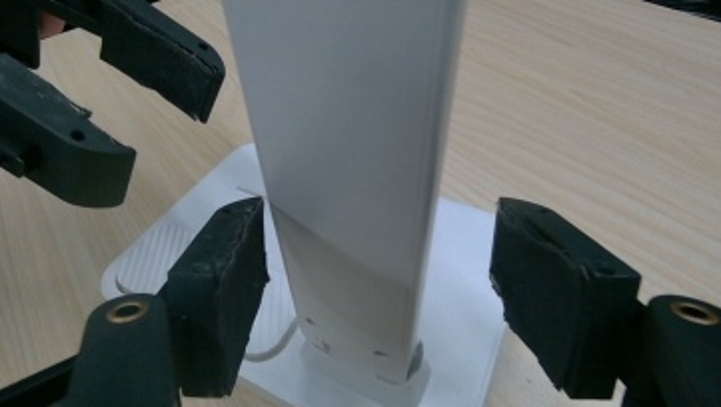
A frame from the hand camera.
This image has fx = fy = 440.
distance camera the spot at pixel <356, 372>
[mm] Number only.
147
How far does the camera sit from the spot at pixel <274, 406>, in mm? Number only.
169
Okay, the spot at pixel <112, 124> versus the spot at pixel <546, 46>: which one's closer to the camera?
spot at pixel <112, 124>
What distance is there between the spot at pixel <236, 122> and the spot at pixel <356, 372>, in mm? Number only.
205
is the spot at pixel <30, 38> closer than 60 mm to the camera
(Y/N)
N.
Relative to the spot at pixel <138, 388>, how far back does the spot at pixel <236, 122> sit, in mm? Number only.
249
